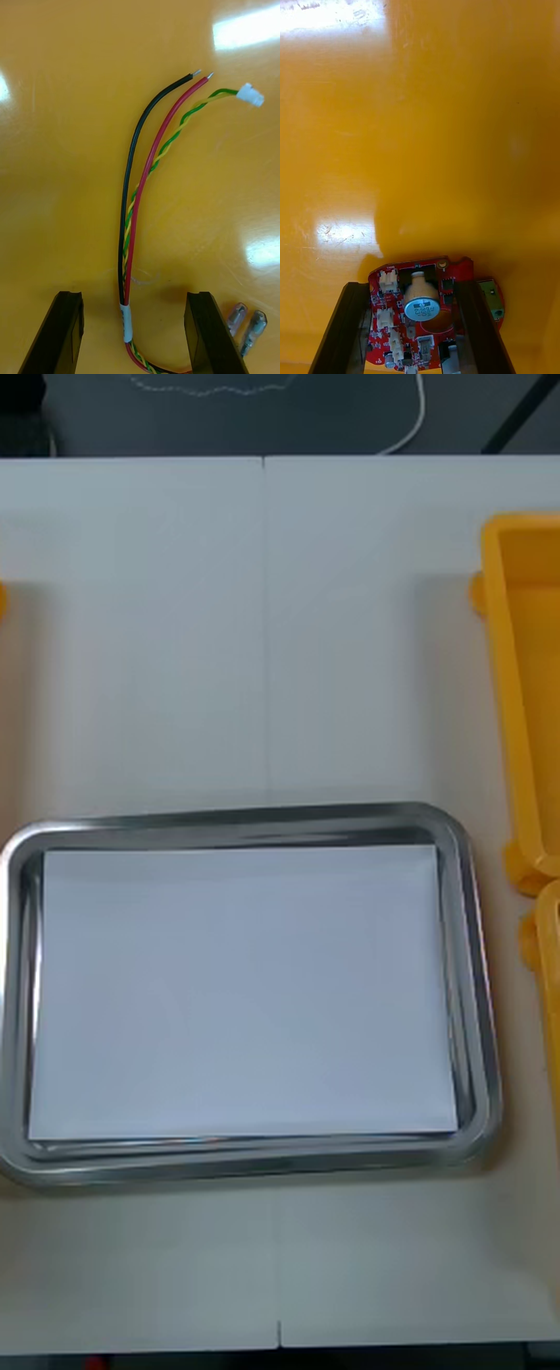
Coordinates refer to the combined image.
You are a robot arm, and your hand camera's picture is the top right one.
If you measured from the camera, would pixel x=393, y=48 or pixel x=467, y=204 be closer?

Pixel x=393, y=48.

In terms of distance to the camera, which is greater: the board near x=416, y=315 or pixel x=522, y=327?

Pixel x=522, y=327.

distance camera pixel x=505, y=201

10.0 centimeters.

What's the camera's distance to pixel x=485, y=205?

10.2 centimeters.

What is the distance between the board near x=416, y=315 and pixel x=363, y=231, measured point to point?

4.5 centimeters.

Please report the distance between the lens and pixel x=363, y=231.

11.4 centimeters.

